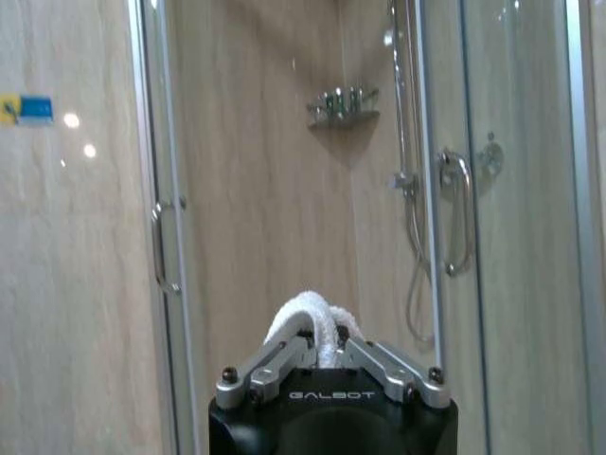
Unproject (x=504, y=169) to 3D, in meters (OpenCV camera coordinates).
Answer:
(0.477, -0.112, 0.727)

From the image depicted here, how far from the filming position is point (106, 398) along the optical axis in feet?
3.162

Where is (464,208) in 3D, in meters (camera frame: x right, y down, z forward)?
(0.470, -0.053, 0.898)

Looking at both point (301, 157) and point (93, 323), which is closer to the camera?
point (93, 323)

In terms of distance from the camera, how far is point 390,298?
3.823ft

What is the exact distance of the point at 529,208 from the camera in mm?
737

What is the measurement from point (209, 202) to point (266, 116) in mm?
344

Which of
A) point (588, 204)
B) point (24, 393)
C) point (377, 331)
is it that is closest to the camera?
point (588, 204)

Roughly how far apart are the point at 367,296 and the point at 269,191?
1.684 ft

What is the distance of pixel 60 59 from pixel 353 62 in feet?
3.364

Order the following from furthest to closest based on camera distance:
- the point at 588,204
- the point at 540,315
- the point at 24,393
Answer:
the point at 24,393 > the point at 540,315 > the point at 588,204

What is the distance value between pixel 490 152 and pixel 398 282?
0.482m

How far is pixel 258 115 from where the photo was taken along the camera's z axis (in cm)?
120.1

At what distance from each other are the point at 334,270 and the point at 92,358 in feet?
2.877

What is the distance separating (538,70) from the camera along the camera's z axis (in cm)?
69.1

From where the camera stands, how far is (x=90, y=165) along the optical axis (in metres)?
0.972

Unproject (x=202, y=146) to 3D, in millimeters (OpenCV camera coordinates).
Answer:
(-362, -228, 1093)

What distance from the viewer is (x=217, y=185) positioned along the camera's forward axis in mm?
1119

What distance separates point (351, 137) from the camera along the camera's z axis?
1.320 meters

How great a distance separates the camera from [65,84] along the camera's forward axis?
958mm

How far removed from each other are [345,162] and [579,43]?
32.11 inches

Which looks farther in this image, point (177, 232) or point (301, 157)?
point (301, 157)

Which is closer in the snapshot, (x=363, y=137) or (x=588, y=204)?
(x=588, y=204)
